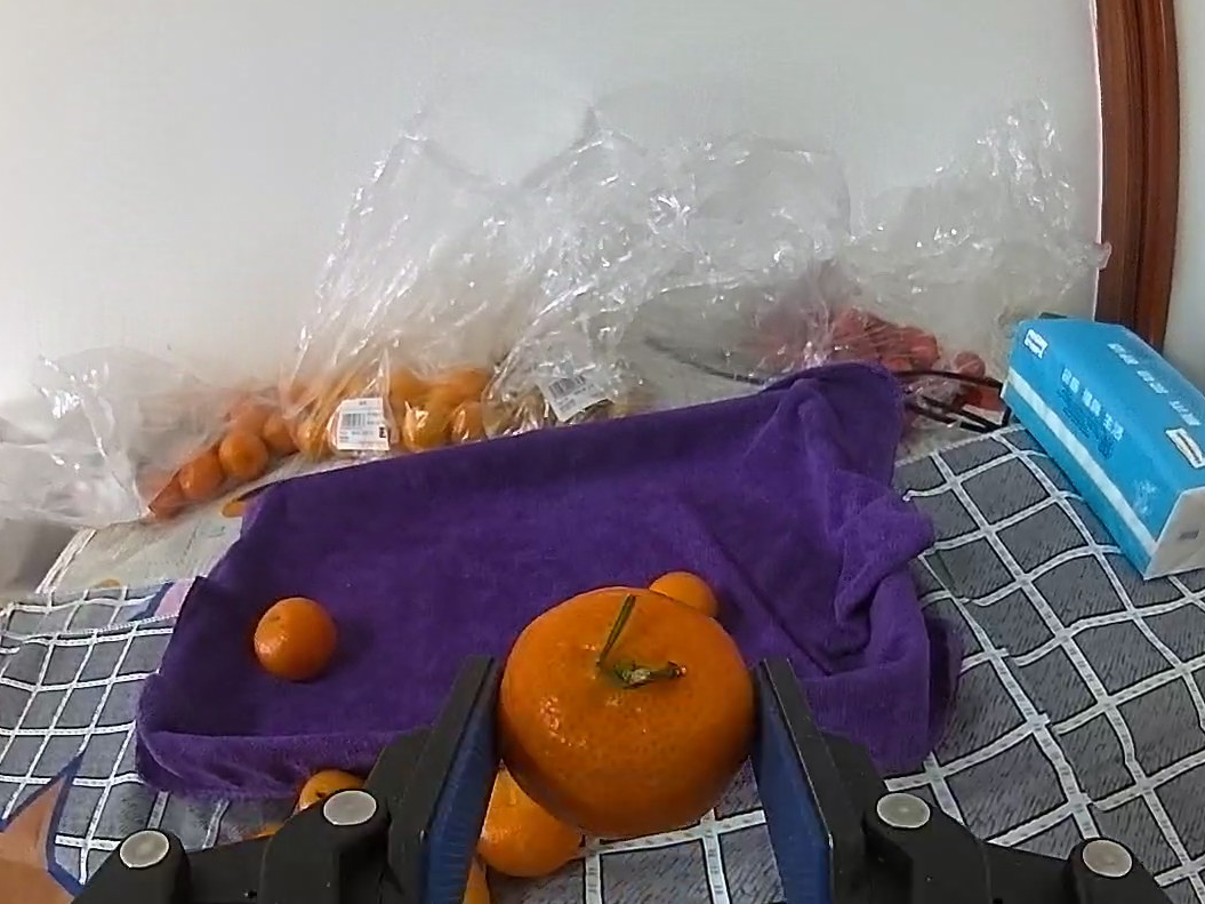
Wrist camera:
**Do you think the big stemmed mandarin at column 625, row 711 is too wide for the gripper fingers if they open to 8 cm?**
No.

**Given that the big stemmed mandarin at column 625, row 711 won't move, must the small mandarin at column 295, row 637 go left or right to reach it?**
Right.

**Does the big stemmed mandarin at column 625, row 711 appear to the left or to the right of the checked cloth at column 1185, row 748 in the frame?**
Left.

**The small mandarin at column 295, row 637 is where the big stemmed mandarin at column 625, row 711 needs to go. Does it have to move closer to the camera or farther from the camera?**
Farther.

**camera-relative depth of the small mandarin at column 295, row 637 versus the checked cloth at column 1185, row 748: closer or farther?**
Farther.

